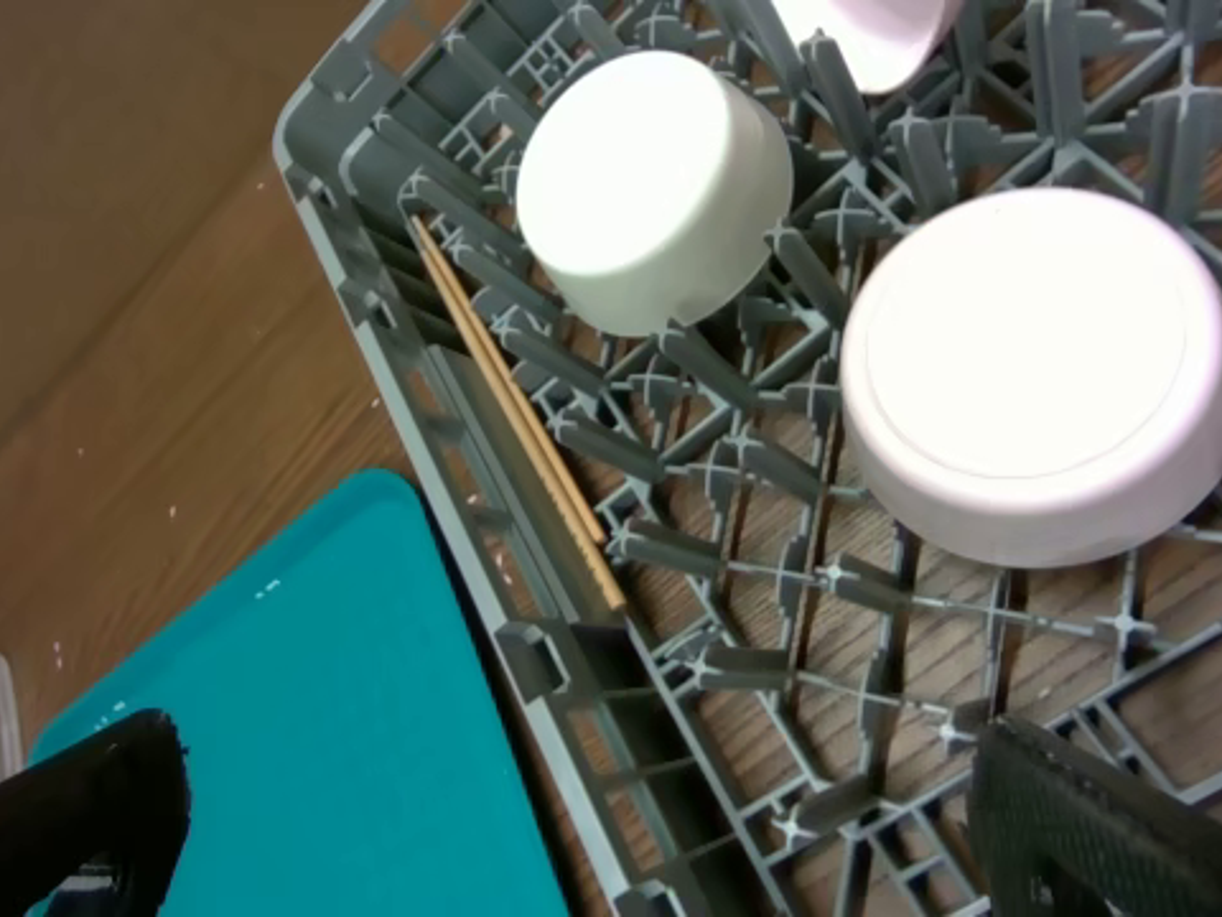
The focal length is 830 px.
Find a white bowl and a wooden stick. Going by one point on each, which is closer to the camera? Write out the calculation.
White bowl: at (1050, 383), depth ≈ 22.4 cm
Wooden stick: at (512, 398), depth ≈ 41.9 cm
Depths: 22.4 < 41.9
Answer: white bowl
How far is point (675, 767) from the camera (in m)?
0.32
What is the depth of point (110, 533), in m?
0.64
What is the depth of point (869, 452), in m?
0.25
